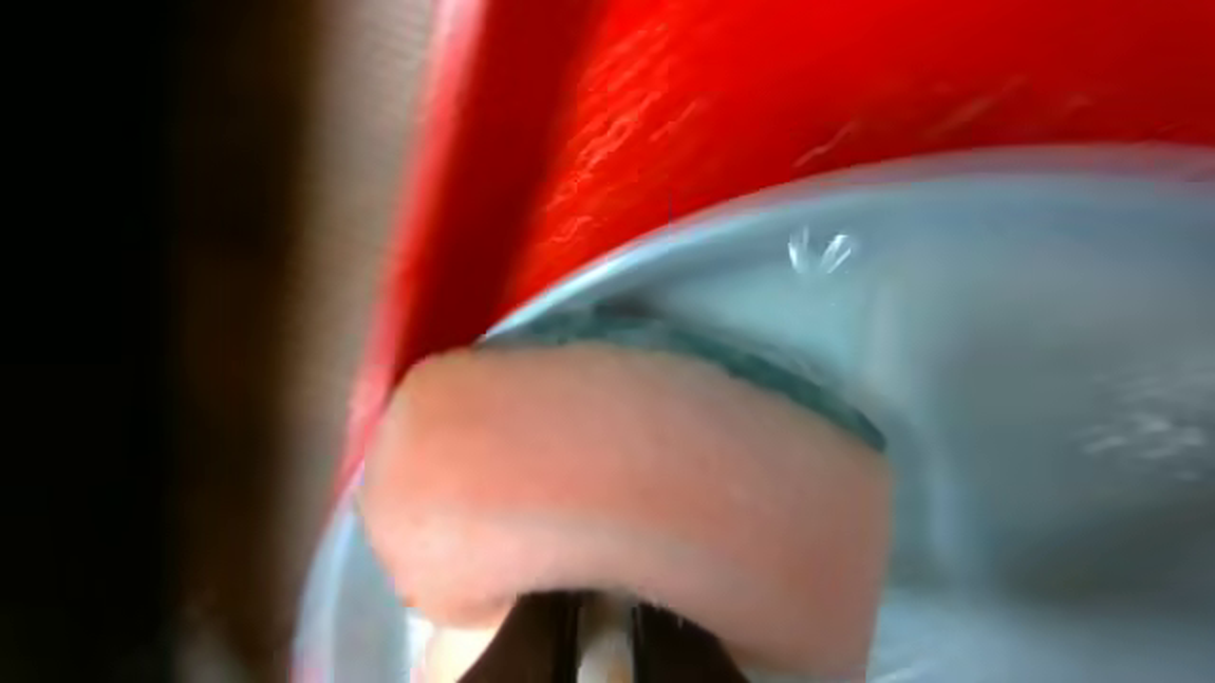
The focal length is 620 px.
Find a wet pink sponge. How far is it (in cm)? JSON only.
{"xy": [589, 465], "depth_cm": 7.4}
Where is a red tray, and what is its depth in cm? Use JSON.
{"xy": [621, 110], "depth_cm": 8.1}
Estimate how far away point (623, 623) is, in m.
0.073
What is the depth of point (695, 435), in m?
0.075
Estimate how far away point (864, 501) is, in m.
0.079
